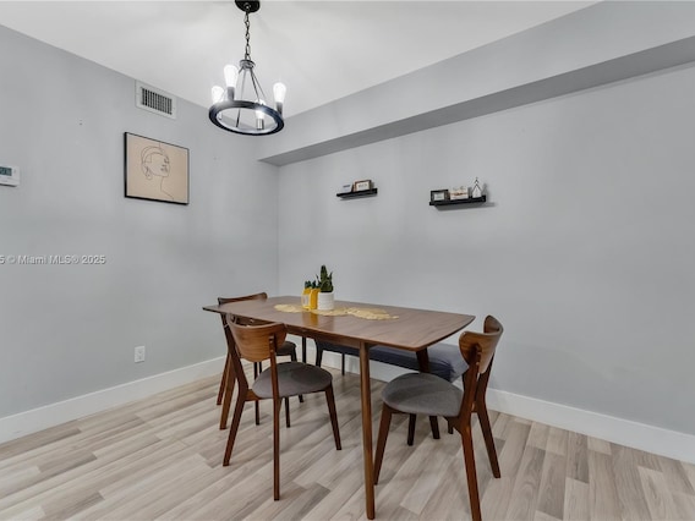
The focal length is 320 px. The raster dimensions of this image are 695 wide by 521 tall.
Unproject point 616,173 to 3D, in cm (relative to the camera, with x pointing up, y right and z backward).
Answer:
(55, 167, -205)

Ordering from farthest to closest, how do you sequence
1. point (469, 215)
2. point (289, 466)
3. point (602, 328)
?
point (469, 215), point (602, 328), point (289, 466)

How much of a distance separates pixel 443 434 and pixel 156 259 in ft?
8.48

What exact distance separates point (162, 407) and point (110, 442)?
17.7 inches

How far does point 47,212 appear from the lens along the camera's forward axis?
2.13 metres

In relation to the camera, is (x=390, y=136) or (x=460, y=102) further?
(x=390, y=136)

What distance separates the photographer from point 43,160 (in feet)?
6.94

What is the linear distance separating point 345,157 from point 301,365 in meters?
2.17

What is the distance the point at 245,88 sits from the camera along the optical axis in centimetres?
276

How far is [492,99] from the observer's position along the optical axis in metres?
2.28

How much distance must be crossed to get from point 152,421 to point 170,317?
2.88 ft

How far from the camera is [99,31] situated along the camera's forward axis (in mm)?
2037

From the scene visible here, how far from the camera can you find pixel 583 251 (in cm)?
215

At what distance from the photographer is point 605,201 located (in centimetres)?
208

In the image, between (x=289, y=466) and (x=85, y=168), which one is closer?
(x=289, y=466)

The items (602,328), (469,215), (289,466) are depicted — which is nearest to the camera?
(289,466)

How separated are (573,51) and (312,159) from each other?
236 centimetres

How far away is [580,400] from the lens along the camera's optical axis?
2.15 m

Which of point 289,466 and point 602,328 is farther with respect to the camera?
point 602,328

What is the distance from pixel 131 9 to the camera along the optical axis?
1867mm

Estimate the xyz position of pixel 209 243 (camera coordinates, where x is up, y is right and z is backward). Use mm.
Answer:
(161, -1349, -3116)

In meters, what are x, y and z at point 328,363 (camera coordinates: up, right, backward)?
(-1.08, -0.20, -3.35)

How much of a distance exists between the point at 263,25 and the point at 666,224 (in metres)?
2.70
